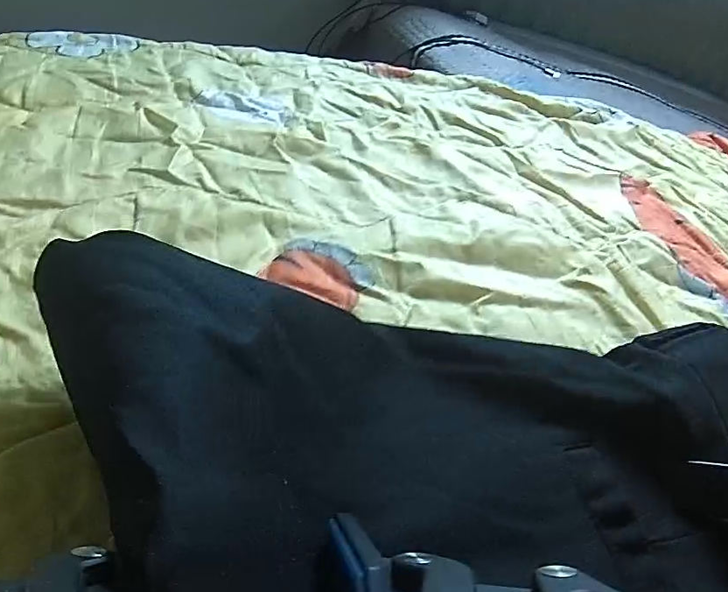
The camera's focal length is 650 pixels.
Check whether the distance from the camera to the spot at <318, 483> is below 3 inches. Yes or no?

no

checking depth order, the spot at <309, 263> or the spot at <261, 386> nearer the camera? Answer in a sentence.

When the spot at <309, 263> and the spot at <261, 386> are compared by distance to the camera, the closer is the spot at <261, 386>.

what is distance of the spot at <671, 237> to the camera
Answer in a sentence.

The camera sees the spot at <671, 237> at a depth of 19.0 inches.

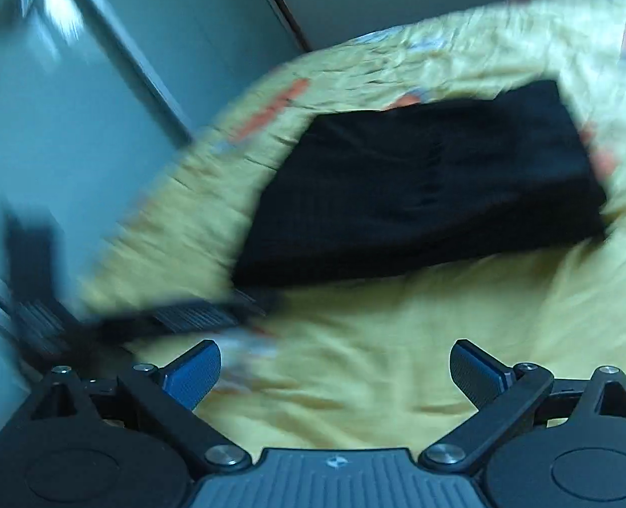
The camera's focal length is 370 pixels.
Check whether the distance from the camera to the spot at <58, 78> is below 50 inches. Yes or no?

yes

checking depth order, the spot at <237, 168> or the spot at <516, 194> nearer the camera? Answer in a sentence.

When the spot at <237, 168> and the spot at <516, 194> are compared by distance to the camera, the closer is the spot at <516, 194>.

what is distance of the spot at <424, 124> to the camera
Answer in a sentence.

The camera sees the spot at <424, 124> at a depth of 12.2 inches.

